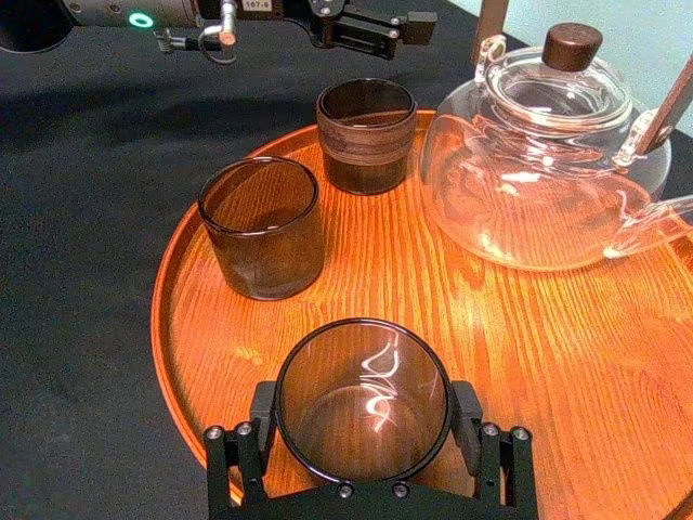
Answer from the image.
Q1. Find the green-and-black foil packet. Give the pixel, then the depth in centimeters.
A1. I don't see the green-and-black foil packet anywhere in the frame.

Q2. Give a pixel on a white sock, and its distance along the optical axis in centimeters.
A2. I can't find the white sock in this picture.

